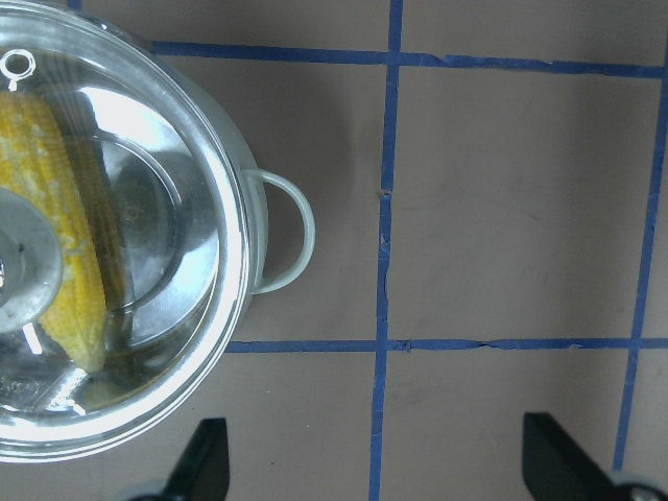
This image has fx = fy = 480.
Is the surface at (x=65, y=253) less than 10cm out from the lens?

No.

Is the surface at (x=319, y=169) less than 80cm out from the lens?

Yes.

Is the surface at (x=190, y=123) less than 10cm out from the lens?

No.

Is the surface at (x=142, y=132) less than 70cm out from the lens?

Yes.

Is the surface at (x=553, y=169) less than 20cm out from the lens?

No.

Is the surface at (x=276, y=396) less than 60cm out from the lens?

Yes.

